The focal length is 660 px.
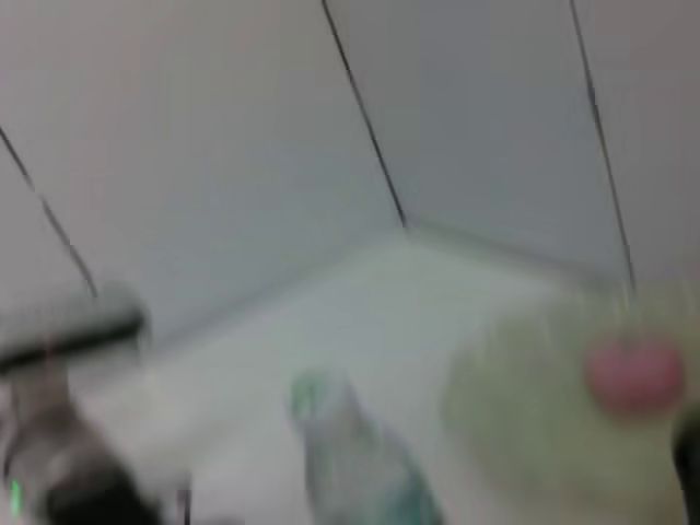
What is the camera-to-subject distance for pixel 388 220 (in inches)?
36.99

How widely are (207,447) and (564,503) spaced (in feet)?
1.107

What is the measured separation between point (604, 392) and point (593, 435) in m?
0.031

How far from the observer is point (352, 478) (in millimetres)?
315

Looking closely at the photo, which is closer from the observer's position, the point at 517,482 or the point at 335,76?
the point at 517,482

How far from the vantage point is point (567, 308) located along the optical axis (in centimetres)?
53.1

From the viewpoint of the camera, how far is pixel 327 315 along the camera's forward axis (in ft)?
2.596

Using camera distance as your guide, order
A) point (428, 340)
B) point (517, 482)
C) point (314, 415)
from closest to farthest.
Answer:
1. point (314, 415)
2. point (517, 482)
3. point (428, 340)

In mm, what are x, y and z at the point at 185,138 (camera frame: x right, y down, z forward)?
(-206, -151, 796)

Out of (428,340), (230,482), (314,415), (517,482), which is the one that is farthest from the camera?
(428,340)

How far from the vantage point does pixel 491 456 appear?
48.0 centimetres

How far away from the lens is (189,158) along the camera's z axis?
2.640 ft

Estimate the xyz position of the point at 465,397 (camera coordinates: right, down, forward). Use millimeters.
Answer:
(79, 98, 485)

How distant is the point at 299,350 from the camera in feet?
2.410

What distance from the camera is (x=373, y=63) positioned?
0.783 metres

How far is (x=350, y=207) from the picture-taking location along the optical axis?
0.910 metres

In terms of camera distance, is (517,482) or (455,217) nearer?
(517,482)

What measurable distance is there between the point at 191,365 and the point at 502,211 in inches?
15.88

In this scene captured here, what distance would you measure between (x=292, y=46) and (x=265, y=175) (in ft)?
0.532

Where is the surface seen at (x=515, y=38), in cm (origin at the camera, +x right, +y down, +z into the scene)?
(13.3, -19.0, 56.3)

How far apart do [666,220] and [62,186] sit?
622 millimetres

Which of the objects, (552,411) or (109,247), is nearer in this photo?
(552,411)

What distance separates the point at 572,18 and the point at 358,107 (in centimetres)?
41.0
